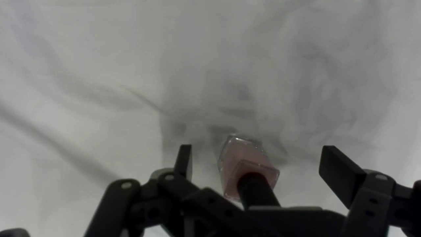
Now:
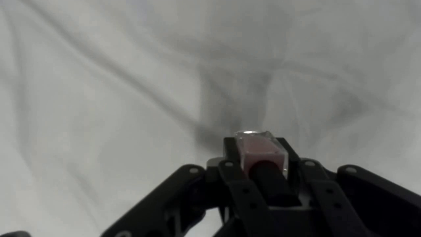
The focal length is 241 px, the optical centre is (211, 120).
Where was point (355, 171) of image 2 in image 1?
on the gripper
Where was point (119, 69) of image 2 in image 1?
[16, 119]
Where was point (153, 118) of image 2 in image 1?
[59, 171]
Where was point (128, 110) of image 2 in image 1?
[29, 162]
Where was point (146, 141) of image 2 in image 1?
[53, 194]
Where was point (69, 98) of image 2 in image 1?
out of view
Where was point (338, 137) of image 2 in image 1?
hidden
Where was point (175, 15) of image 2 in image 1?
[77, 63]
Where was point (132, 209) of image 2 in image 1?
on the gripper
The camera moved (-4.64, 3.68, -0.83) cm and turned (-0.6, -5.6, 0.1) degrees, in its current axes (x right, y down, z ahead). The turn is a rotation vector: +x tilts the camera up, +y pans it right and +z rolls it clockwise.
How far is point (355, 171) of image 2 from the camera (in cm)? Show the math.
In image 1: it moves with the camera, so can't triangulate
Depth ≈ 11.8 cm
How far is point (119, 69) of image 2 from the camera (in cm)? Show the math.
In image 1: (16, 119)
Lens distortion: small
Corrected for the turn = (16, 119) rotated by (0.6, 5.6, -0.1) degrees = (52, 117)
Disparity in x = 52 - 119 = -67 px
Pixels from centre = 52 - 211 = -159 px
Depth = (focal length · move right - pixels from centre · move ahead) / disparity = (241 · (-4.64) - (-159) · (-0.83)) / (-67) = (-1118.24 - 131.97) / (-67) = -1250.21 / (-67) = 18.7 cm
